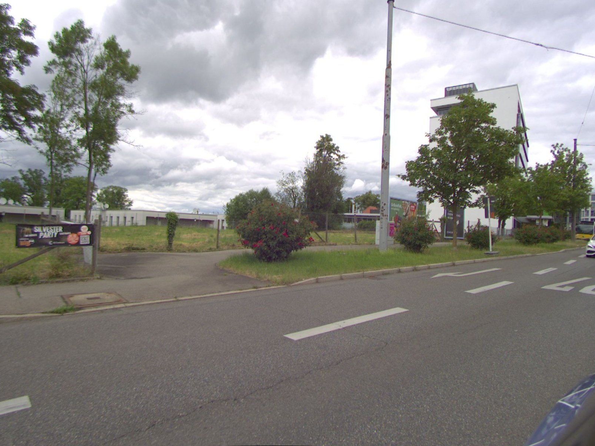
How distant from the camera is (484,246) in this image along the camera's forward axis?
22.9 metres

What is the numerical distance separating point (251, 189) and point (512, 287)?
41948 millimetres

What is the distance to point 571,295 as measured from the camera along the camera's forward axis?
29.5 feet

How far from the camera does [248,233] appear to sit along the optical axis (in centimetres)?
1151

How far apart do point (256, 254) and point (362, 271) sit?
3265mm

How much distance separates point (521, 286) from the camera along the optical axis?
1021cm

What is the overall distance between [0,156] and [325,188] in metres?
37.2

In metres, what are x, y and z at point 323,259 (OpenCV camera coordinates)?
(0.82, 1.13, 12.06)

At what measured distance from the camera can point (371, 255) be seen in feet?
46.8

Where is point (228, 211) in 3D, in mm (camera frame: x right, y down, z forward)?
(-9505, -1527, 50206)

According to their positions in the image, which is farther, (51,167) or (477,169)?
(51,167)

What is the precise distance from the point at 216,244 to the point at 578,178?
40.1 meters

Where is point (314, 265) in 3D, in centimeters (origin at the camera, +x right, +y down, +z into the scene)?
(49, 122, 1097)

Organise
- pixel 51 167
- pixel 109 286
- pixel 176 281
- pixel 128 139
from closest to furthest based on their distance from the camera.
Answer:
pixel 109 286
pixel 176 281
pixel 128 139
pixel 51 167

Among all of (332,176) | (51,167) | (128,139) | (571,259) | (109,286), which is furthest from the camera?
(332,176)

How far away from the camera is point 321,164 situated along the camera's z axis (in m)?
52.8

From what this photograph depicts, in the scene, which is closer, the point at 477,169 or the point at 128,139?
the point at 477,169

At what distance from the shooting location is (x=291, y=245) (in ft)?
38.0

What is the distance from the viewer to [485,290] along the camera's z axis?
30.8 feet

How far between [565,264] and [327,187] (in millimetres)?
38735

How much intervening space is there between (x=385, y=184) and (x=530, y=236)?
18506 millimetres

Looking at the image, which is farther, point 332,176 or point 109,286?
point 332,176

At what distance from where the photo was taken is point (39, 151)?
98.9 feet
